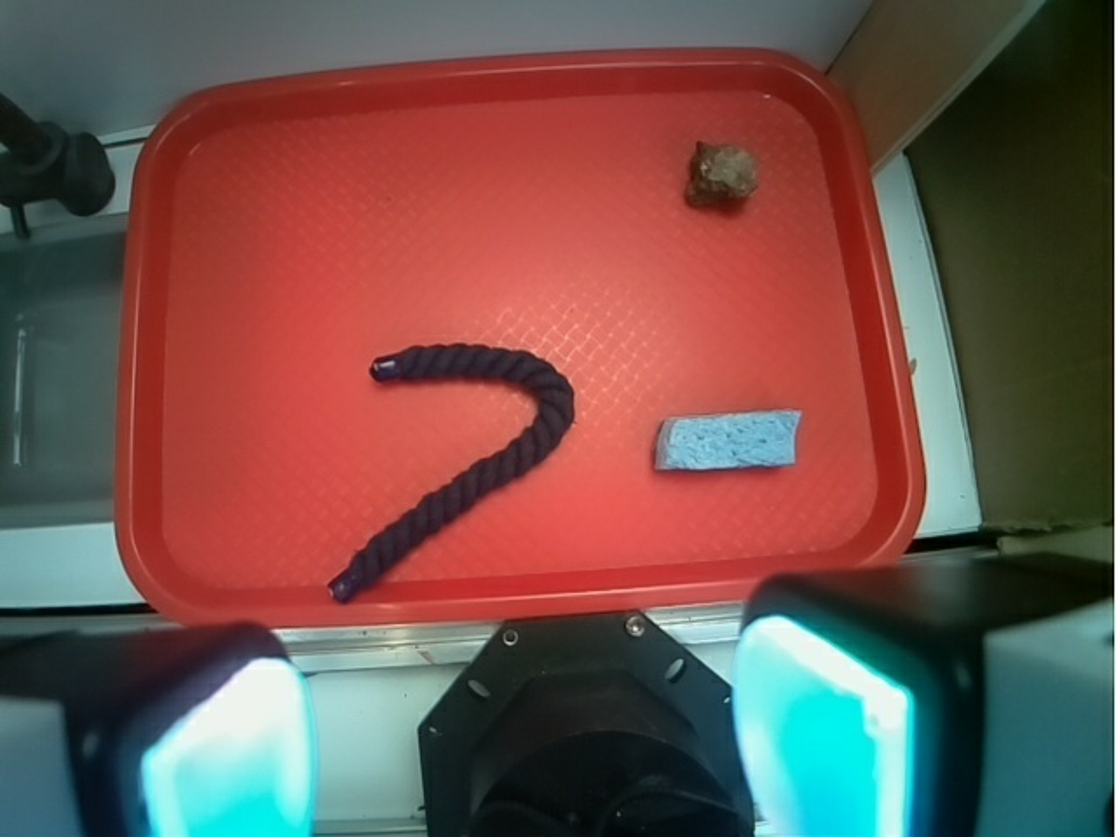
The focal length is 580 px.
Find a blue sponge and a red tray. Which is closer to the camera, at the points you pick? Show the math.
Blue sponge: pixel (729, 443), depth ≈ 28.4 cm
Red tray: pixel (506, 157), depth ≈ 31.6 cm
Depths: 28.4 < 31.6
Closer: blue sponge
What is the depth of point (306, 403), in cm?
30.0
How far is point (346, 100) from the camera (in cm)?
31.4
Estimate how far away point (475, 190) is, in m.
0.314
